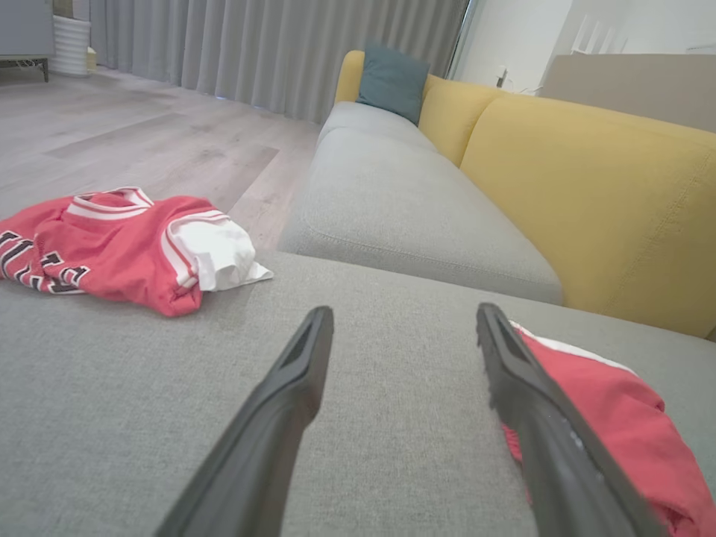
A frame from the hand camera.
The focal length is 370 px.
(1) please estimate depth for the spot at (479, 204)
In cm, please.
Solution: 95.3
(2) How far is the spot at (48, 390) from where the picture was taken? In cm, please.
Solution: 23.5
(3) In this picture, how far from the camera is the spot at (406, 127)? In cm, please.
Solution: 208.6
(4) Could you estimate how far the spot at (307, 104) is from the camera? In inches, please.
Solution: 141.3
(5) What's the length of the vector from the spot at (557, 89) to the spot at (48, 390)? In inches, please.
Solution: 74.4
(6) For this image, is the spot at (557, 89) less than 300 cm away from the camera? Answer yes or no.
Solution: Yes.
